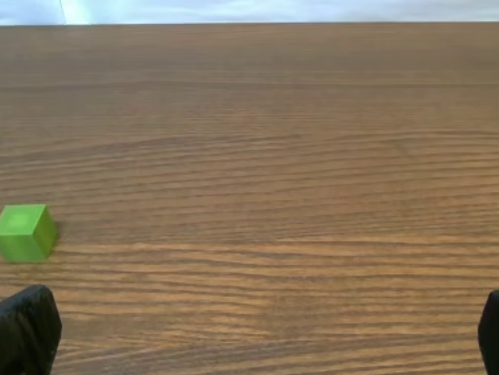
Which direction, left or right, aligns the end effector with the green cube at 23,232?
The side of the gripper that the green cube at 23,232 is on is the left.
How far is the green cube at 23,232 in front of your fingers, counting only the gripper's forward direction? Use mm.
The remaining forward travel before the fingers are even with the green cube at 23,232 is 145 mm.
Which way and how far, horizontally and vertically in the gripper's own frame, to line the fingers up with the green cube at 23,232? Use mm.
The in-plane displacement from the gripper axis to the green cube at 23,232 amounts to 155 mm to the left and 82 mm down.
